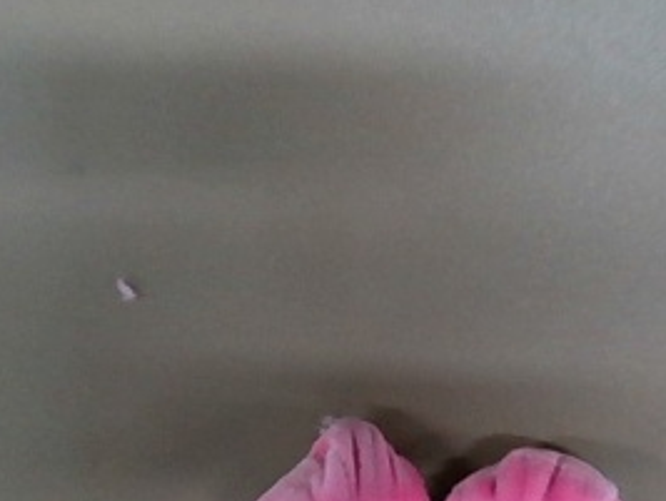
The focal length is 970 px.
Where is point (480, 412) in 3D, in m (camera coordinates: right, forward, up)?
(0.044, 0.284, -0.048)

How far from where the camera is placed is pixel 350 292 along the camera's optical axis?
282 mm

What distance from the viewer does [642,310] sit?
270 mm

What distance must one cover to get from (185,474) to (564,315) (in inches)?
4.91

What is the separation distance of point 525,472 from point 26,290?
15.3 centimetres

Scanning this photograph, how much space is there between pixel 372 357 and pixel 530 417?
0.050 metres

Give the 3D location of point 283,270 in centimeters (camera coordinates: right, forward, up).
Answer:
(-1.4, 28.3, -0.6)

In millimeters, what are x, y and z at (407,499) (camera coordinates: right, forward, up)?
(21, 271, -71)

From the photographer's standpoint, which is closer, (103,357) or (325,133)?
(325,133)

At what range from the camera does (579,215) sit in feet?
0.879

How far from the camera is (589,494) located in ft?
0.851

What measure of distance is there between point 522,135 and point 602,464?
0.102 meters

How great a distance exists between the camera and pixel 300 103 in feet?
0.897

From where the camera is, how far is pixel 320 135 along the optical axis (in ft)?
0.900

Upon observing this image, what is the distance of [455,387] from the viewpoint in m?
0.283

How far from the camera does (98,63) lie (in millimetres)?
279

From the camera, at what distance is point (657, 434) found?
277 mm

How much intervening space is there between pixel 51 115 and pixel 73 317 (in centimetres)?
5.8

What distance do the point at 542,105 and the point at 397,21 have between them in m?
0.045
